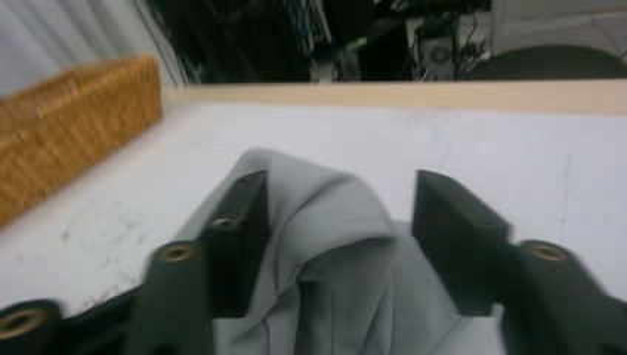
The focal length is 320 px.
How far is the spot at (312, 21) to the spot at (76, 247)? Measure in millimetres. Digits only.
2249
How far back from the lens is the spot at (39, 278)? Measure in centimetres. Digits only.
26.3
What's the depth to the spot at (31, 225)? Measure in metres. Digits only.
0.340
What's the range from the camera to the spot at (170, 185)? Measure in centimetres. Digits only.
31.9
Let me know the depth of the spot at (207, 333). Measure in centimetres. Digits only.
4.8
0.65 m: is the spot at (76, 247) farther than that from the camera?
no
